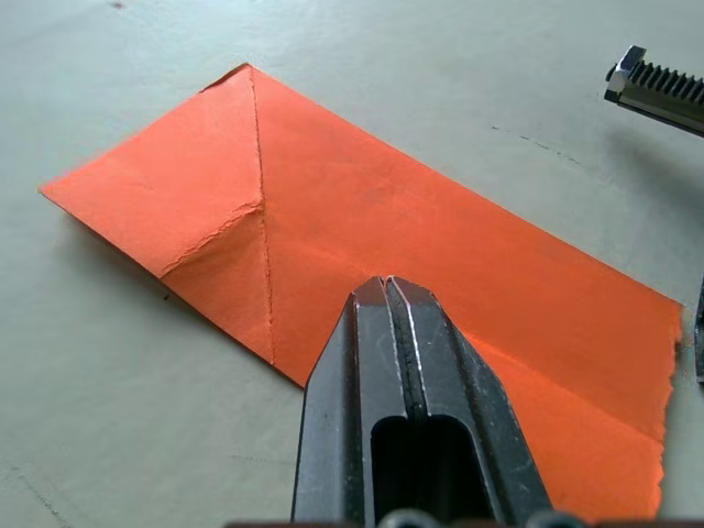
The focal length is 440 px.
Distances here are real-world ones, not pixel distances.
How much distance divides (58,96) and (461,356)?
13.6cm

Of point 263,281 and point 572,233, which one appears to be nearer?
point 263,281

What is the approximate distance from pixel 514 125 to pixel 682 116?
5.5 cm

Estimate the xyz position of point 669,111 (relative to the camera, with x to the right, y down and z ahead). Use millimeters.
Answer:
(107, -51, 144)

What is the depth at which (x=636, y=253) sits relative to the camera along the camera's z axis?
13.0 centimetres

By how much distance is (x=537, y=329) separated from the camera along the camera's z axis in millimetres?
103

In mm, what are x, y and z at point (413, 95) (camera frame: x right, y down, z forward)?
(21, -58, 151)

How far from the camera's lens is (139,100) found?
131mm

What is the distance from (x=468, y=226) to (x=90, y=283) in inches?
3.74

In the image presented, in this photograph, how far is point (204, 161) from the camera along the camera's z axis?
113 millimetres

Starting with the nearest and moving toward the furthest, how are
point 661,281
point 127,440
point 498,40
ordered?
1. point 127,440
2. point 661,281
3. point 498,40

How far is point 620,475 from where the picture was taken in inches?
3.44

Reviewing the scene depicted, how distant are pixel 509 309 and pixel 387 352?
5.0cm

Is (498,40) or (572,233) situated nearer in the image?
(572,233)

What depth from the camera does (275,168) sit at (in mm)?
115

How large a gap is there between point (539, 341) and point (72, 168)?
4.98 inches

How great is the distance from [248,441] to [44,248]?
0.219ft

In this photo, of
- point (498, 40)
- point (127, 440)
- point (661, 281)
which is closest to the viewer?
point (127, 440)

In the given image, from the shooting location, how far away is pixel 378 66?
15.7cm

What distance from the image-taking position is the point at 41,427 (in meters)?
0.082

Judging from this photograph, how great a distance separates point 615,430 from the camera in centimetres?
9.2

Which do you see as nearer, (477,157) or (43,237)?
(43,237)

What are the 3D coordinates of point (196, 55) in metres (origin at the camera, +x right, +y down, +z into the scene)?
(-0.053, -0.071, 0.146)
